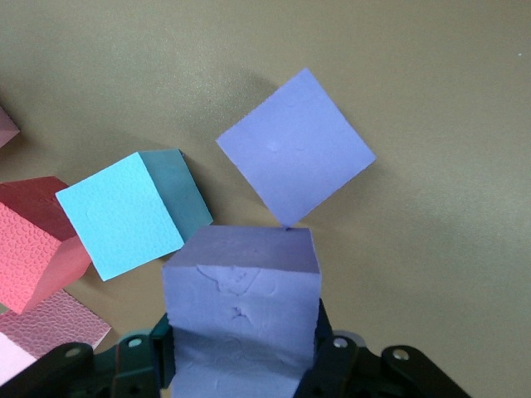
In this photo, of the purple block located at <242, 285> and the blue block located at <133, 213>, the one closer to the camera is the purple block.
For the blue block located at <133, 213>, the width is 0.079 m.
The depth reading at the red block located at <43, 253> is 0.193 m.
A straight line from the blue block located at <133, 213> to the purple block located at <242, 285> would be 0.096 m long.
